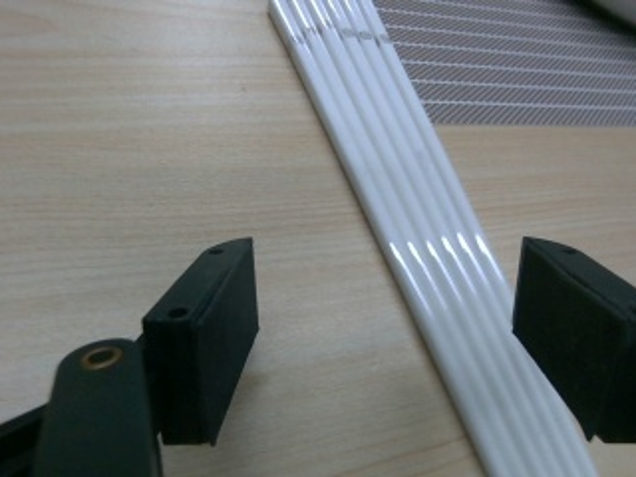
The estimated depth of the chopsticks at pixel (410, 229) from the camera is 139 mm.
When pixel (444, 215) and pixel (34, 388) are compared by distance to the camera, the closer is pixel (34, 388).
Pixel (352, 297) appears at a camera distance of 126 mm.
